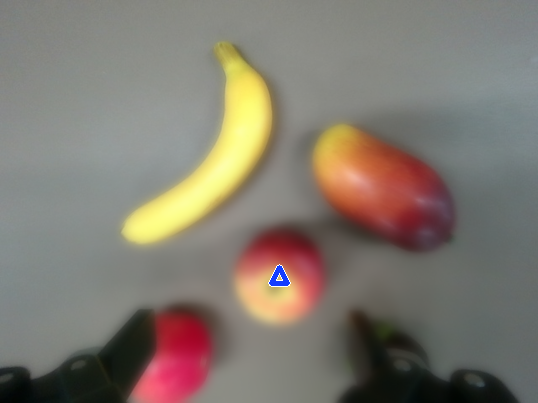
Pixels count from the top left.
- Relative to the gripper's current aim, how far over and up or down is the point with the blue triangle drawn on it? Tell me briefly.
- That's 16 mm right and 4 mm up.
